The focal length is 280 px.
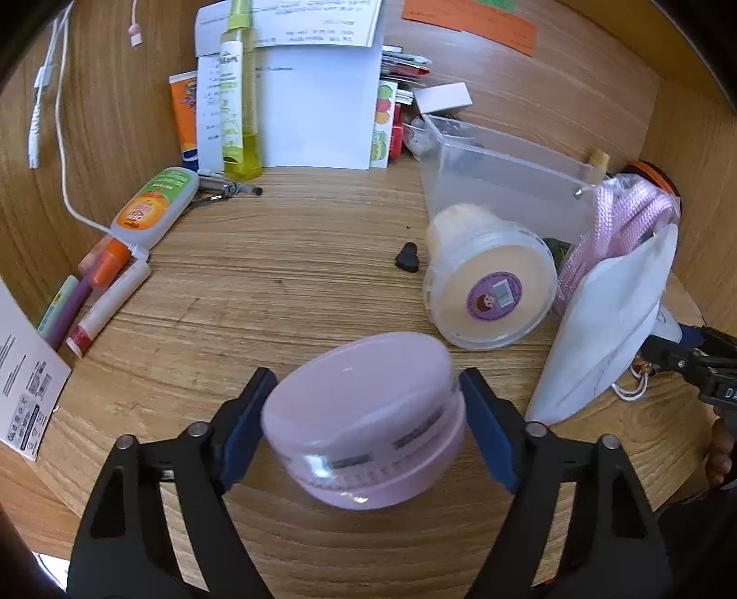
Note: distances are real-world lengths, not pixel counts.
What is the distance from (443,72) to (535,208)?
0.283m

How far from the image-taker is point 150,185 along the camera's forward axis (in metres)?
0.190

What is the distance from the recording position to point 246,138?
9.41 inches

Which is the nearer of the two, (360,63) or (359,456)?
(359,456)

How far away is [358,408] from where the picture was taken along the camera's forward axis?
7.5 centimetres

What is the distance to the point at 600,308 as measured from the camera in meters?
0.093

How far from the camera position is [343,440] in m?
0.068

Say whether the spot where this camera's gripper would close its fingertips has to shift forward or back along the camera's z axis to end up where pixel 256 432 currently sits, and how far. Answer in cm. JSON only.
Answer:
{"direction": "back", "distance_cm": 4.6}

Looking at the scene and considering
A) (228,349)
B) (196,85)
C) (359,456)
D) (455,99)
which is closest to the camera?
(359,456)

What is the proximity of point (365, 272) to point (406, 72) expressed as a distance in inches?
9.25

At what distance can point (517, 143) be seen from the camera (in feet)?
0.891

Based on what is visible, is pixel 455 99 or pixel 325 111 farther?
pixel 455 99

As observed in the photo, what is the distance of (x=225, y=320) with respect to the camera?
0.142 m

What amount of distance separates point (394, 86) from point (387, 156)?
3.45 inches

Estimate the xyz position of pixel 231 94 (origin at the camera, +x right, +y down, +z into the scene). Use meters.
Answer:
(-0.132, -0.196, 0.197)

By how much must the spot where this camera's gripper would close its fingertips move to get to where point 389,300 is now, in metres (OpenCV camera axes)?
(0.013, -0.034, 0.035)

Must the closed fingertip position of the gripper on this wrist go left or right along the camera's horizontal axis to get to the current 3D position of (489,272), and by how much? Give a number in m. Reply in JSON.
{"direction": "right", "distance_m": 0.053}

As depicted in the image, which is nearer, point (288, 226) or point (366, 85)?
point (288, 226)

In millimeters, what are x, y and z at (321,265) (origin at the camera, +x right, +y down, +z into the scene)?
(-30, -21, 181)

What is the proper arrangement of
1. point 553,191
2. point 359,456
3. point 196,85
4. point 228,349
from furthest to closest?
1. point 196,85
2. point 553,191
3. point 228,349
4. point 359,456

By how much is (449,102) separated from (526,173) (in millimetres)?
194

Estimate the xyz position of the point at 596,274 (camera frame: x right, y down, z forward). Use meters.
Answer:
(0.113, -0.012, 0.108)

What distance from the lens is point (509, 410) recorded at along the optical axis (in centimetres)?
7.9

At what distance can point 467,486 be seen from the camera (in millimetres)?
94

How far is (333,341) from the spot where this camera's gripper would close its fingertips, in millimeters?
25

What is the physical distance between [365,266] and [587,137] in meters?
0.500

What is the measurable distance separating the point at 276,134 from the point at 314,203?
0.393 feet
